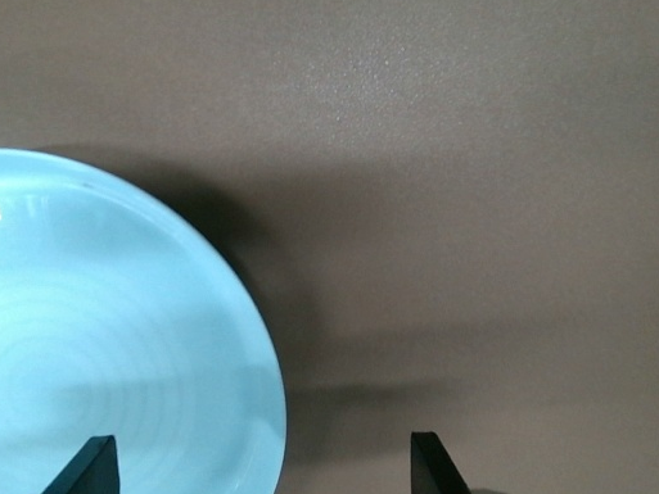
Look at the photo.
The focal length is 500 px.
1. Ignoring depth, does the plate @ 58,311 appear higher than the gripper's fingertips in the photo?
Yes.
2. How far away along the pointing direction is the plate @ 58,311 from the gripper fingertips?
I'd say 1.0 inches.
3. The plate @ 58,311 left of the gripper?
Yes
